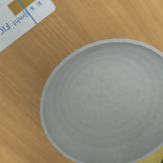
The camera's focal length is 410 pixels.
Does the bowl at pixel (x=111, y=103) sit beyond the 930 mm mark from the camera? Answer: No
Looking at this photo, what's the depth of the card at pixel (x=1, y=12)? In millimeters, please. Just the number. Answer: 360
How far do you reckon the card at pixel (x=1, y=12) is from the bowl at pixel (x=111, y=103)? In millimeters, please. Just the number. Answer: 137
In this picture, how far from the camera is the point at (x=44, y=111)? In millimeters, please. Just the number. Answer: 371
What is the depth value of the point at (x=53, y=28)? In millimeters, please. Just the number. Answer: 372
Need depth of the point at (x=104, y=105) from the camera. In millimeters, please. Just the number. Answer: 404
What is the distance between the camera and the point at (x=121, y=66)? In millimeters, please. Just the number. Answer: 391
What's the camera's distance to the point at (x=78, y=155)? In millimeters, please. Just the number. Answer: 396
